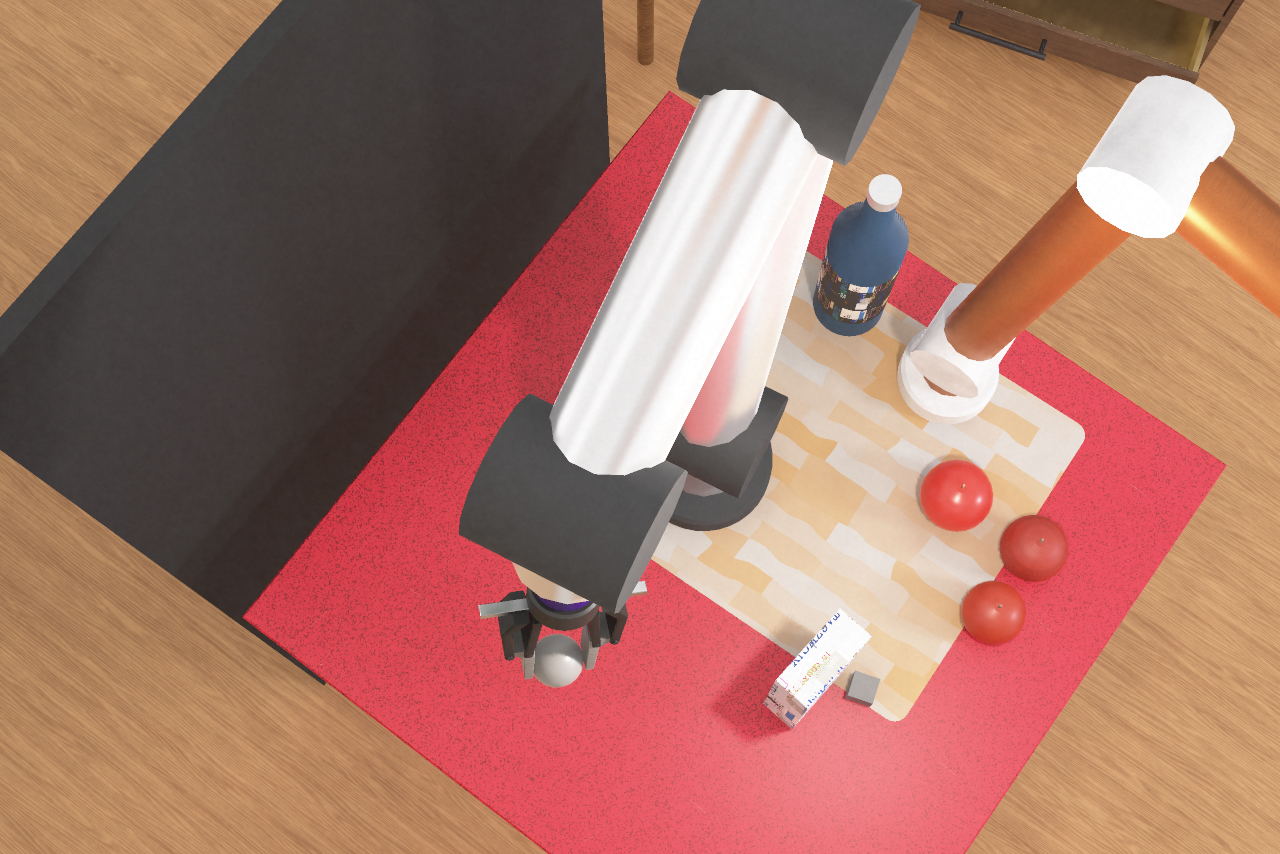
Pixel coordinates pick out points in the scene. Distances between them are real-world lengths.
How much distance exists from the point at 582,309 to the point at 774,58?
2.744 feet

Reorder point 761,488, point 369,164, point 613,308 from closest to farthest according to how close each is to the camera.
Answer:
point 613,308 → point 369,164 → point 761,488

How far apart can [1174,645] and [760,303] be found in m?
1.615

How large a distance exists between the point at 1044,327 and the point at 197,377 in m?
1.662

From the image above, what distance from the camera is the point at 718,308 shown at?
1109 millimetres

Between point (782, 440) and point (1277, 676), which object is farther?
point (1277, 676)

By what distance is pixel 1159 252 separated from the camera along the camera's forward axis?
2888 mm

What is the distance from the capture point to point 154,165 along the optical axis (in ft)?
4.263

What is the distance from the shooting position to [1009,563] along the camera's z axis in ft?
5.745

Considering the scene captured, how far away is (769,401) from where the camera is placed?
1621mm

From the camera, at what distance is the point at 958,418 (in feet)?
5.936

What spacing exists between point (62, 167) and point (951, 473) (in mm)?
1812

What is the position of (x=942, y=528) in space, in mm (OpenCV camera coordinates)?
(307, 103, 1772)

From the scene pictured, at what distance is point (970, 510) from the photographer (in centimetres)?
174.5

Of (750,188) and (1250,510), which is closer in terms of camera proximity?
(750,188)

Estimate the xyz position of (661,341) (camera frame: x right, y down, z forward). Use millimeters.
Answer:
(14, -54, 1105)

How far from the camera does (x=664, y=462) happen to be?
1.157 m

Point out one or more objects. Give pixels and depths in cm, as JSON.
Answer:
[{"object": "box", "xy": [816, 668], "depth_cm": 158.5}, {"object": "ball", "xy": [557, 660], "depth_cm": 138.0}]
